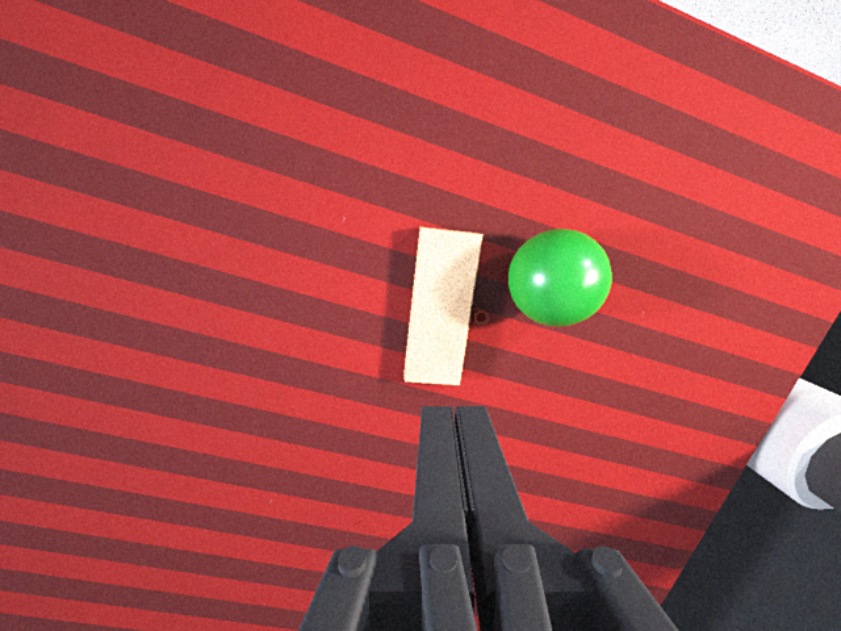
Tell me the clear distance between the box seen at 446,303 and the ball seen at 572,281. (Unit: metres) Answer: about 0.019 meters
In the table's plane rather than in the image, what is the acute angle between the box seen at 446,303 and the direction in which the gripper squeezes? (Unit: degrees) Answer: about 84 deg
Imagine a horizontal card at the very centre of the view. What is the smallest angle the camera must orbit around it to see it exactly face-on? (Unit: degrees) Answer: about 17 deg
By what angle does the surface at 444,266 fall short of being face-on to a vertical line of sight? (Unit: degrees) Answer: about 0 deg
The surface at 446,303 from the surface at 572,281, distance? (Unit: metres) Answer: about 0.076 meters
